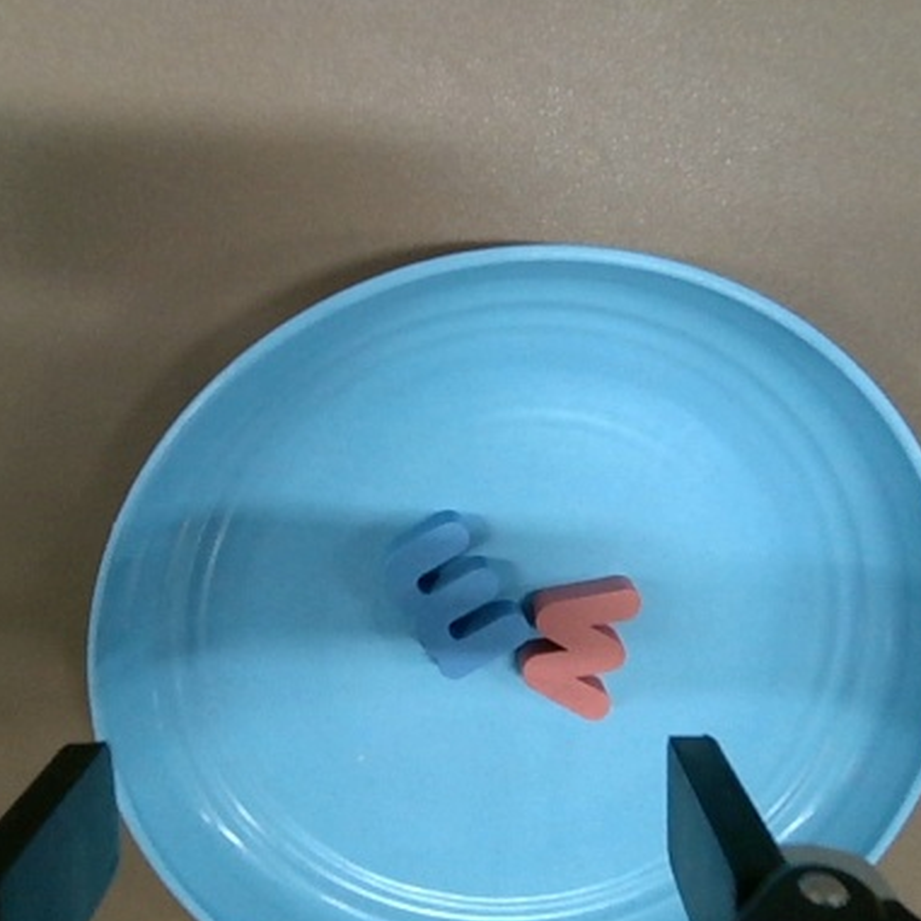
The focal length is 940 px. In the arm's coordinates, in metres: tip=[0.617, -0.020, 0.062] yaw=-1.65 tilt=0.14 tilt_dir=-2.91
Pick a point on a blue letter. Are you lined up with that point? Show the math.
Blue letter: at (458, 593)
Going straight down, the gripper lands at: (395, 608)
Offset right in the picture ≈ 0.015 m
Offset up in the picture ≈ 0.004 m
Picture right, in the arm's axes = (cos(yaw), sin(yaw)) = (cos(-1.65), sin(-1.65)) = (-0.079, -0.997)
Picture up, in the arm's axes = (-sin(yaw), cos(yaw)) = (0.997, -0.079)
Move = offset right · picture right + offset up · picture up = 0.015 · (-0.079, -0.997) + 0.004 · (0.997, -0.079) = (0.003, -0.015) m
Goal = tip + move = (0.617, -0.020) + (0.003, -0.015) = (0.620, -0.035) m
Length of the move = √(0.003² + (-0.015)²) = 0.015 m
Lined up (within 0.02 m)? 0.015 < 0.02, so yes
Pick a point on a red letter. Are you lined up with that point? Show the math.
Red letter: at (578, 641)
Going straight down, the gripper lands at: (395, 608)
Offset right in the picture ≈ 0.043 m
Offset up in the picture ≈ -0.010 m
Picture right, in the arm's axes = (cos(yaw), sin(yaw)) = (cos(-1.65), sin(-1.65)) = (-0.079, -0.997)
Picture up, in the arm's axes = (-sin(yaw), cos(yaw)) = (0.997, -0.079)
Move = offset right · picture right + offset up · picture up = 0.043 · (-0.079, -0.997) + (-0.010) · (0.997, -0.079) = (-0.013, -0.042) m
Goal = tip + move = (0.617, -0.020) + (-0.013, -0.042) = (0.604, -0.062) m
Length of the move = √((-0.013)² + (-0.042)²) = 0.044 m
Lined up (within 0.02 m)? 0.044 ≥ 0.02, so no
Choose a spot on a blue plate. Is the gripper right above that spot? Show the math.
Blue plate: at (281, 794)
Going straight down, the gripper lands at: (395, 608)
Offset right in the picture ≈ -0.029 m
Offset up in the picture ≈ -0.049 m
Picture right, in the arm's axes = (cos(yaw), sin(yaw)) = (cos(-1.65), sin(-1.65)) = (-0.079, -0.997)
Picture up, in the arm's axes = (-sin(yaw), cos(yaw)) = (0.997, -0.079)
Move = offset right · picture right + offset up · picture up = -0.029 · (-0.079, -0.997) + (-0.049) · (0.997, -0.079) = (-0.047, 0.033) m
Goal = tip + move = (0.617, -0.020) + (-0.047, 0.033) = (0.570, 0.013) m
Length of the move = √((-0.047)² + 0.033²) = 0.057 m
Lined up (within 0.02 m)? 0.057 ≥ 0.02, so no
